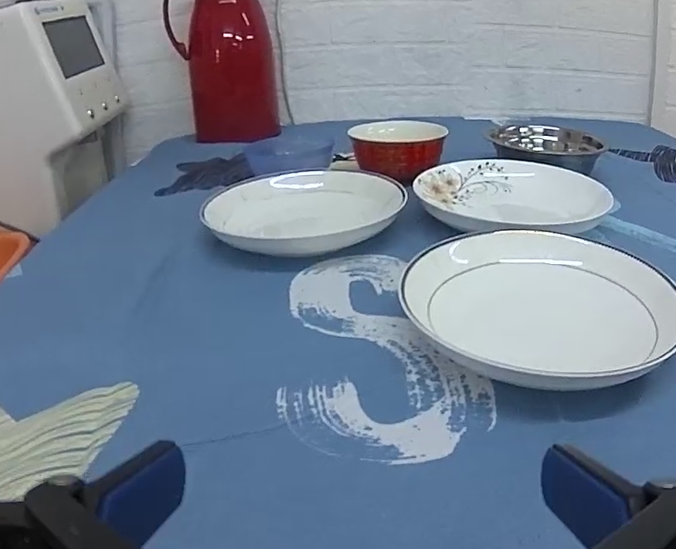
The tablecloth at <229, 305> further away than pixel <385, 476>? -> Yes.
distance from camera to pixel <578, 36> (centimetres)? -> 90.3 centimetres.
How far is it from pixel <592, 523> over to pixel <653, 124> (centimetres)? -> 106.8 centimetres.
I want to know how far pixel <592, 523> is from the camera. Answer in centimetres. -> 10.5 centimetres.
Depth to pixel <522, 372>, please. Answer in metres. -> 0.265 metres.
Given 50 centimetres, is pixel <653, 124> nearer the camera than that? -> No.
